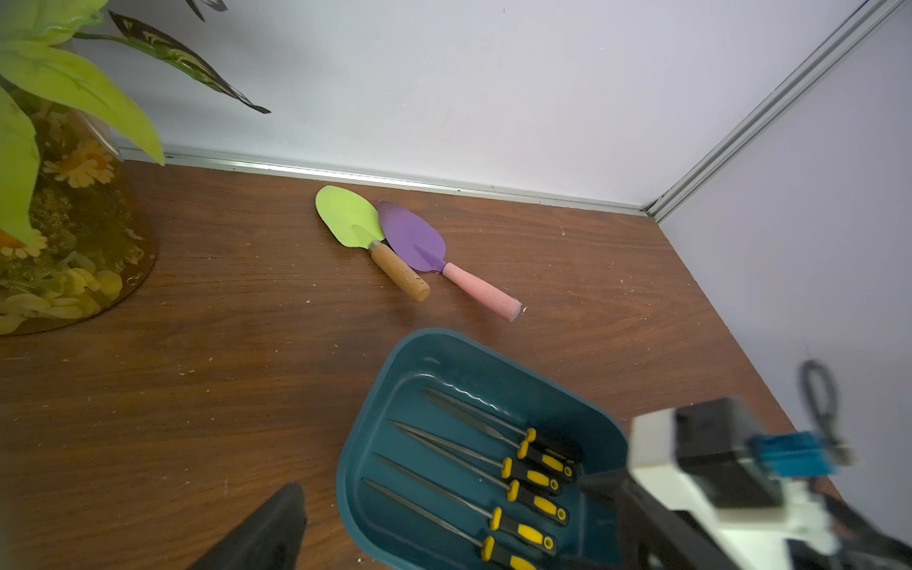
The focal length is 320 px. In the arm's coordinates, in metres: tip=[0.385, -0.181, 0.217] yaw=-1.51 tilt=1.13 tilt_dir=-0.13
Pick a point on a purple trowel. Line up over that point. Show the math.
Purple trowel: pixel (416, 242)
Spot straight below the gripper: (363, 531)
Offset right in the image ≈ 0.018 m
Offset up in the image ≈ 0.286 m
Image right, in the arm's axes = (cos(yaw), sin(yaw)) = (cos(-1.51), sin(-1.51)) = (0.061, -0.998)
Image up, in the arm's axes = (-sin(yaw), cos(yaw)) = (0.998, 0.061)
Move = offset right × image right + offset up × image up = 0.018 × (0.061, -0.998) + 0.286 × (0.998, 0.061) = (0.287, -0.001) m
Target = tip + move = (0.385, -0.181) + (0.287, -0.001) = (0.672, -0.182) m
Distance to move = √(0.287² + (-0.001)²) = 0.287 m
Lined up before the move (within 0.02 m)? 0.287 ≥ 0.02, so no
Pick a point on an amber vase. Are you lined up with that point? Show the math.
Amber vase: pixel (83, 246)
Spot straight below the gripper: (363, 531)
Offset right in the image ≈ -0.220 m
Offset up in the image ≈ 0.148 m
Image right, in the arm's axes = (cos(yaw), sin(yaw)) = (cos(-1.51), sin(-1.51)) = (0.061, -0.998)
Image up, in the arm's axes = (-sin(yaw), cos(yaw)) = (0.998, 0.061)
Move = offset right × image right + offset up × image up = -0.220 × (0.061, -0.998) + 0.148 × (0.998, 0.061) = (0.134, 0.229) m
Target = tip + move = (0.385, -0.181) + (0.134, 0.229) = (0.519, 0.048) m
Distance to move = √(0.134² + 0.229²) = 0.265 m
Lined up (within 0.02 m)? 0.265 ≥ 0.02, so no
